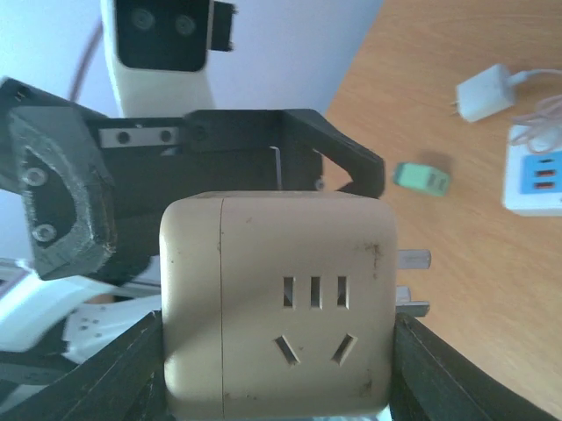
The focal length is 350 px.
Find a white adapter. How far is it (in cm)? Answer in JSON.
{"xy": [279, 278], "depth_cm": 8.1}
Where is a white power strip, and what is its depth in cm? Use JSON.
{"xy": [533, 175], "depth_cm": 27.7}
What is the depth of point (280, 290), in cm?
8.1
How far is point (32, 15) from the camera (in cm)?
46.9
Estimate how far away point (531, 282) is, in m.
0.285
